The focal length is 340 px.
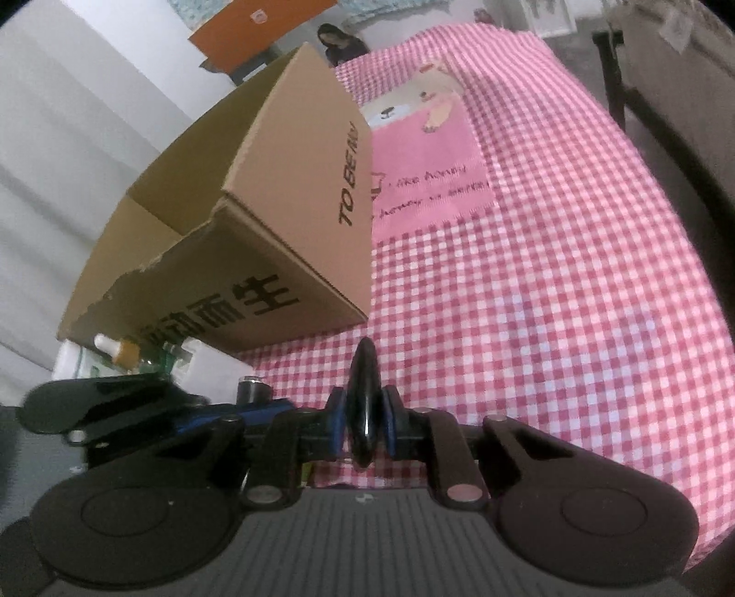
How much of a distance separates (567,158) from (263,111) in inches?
7.12

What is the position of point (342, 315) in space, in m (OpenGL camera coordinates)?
(-0.015, 0.000, -0.191)

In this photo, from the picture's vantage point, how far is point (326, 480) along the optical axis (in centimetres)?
16.1

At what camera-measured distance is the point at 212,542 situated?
0.041 m

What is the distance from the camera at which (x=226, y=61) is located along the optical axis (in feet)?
2.631

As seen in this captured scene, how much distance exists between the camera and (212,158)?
12.60 inches

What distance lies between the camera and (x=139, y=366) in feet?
0.682

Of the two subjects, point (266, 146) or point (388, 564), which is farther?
point (266, 146)

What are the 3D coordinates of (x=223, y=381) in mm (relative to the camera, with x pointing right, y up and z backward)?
(-96, -44, -212)

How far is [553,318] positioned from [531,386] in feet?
0.112

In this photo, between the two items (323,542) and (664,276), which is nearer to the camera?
(323,542)

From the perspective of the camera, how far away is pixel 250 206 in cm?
12.7

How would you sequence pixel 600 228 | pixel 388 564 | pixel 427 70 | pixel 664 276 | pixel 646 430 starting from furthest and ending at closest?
pixel 427 70
pixel 600 228
pixel 664 276
pixel 646 430
pixel 388 564

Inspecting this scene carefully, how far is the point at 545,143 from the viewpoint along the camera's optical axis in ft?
0.616

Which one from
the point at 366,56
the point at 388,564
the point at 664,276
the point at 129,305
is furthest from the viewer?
the point at 366,56

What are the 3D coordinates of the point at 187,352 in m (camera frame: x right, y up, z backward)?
(-0.115, -0.024, -0.196)

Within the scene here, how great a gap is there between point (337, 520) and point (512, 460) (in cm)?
4.0

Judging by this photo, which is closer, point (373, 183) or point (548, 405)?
point (548, 405)

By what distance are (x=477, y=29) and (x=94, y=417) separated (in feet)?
1.748

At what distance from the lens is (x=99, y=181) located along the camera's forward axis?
3.097 ft

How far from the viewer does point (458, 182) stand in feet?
0.696

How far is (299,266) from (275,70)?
21.7cm

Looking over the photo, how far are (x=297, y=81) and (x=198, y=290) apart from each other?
0.150m
